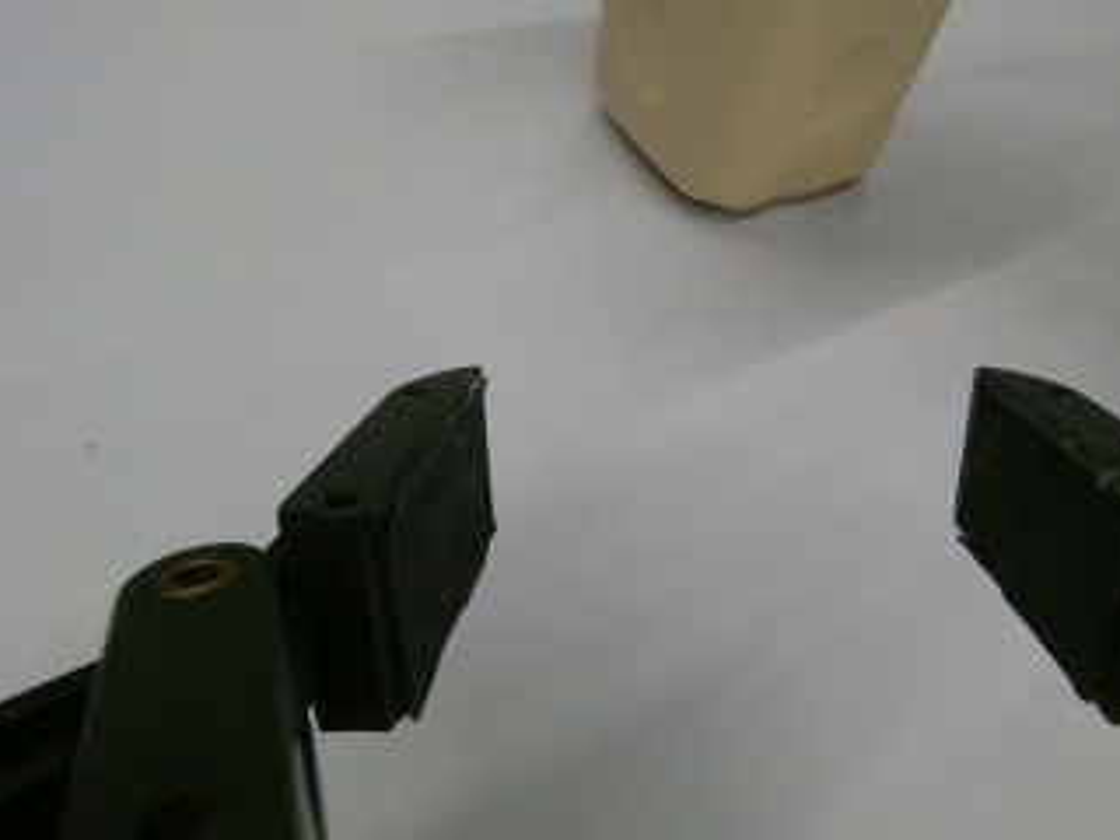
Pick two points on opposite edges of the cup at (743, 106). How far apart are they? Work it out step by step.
Physical size ≈ 9.4 cm
Edge pixels: (603, 106), (897, 106)
Apparent size = 897 − 603 = 294 px
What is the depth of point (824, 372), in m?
0.214
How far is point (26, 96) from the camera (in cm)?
21.5
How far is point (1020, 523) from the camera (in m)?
0.094
